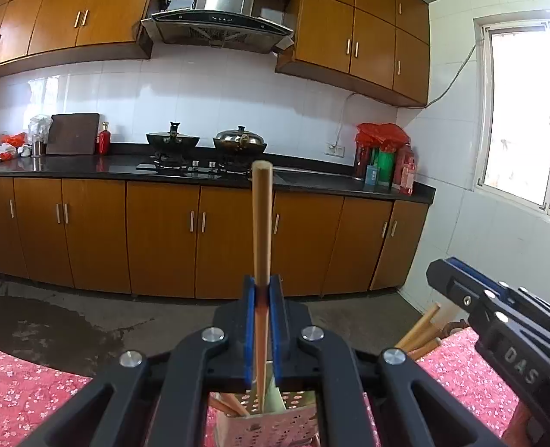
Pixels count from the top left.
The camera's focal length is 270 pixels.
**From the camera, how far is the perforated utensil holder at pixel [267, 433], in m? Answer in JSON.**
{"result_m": 0.22}

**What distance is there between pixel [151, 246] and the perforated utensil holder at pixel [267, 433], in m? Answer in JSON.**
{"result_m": 1.23}

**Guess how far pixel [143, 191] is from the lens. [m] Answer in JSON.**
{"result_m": 1.17}

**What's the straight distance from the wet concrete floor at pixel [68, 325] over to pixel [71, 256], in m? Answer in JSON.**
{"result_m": 0.39}

